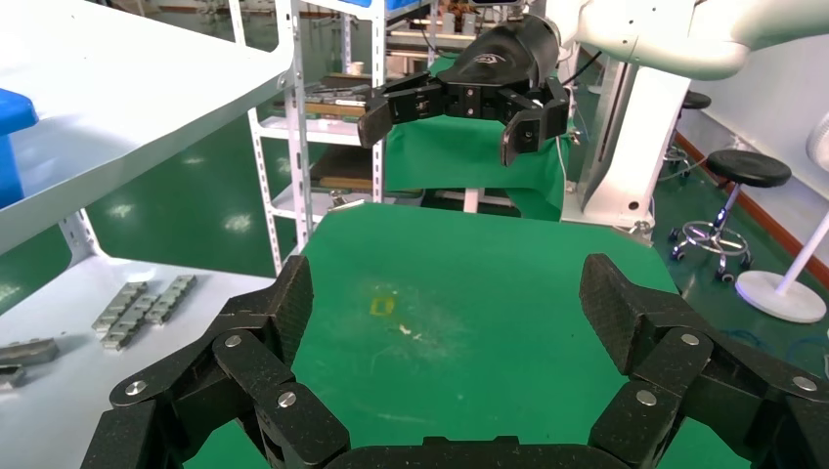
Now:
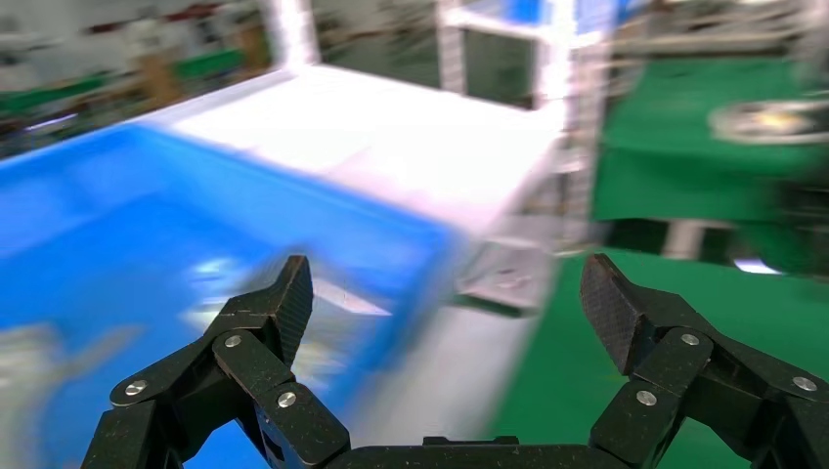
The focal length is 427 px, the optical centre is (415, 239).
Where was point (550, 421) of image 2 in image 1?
hidden
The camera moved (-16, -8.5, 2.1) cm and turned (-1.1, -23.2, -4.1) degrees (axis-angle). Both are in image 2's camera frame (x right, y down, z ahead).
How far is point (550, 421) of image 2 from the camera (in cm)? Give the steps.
Match in image 1: hidden, so can't triangulate
Estimated depth ≈ 50.7 cm
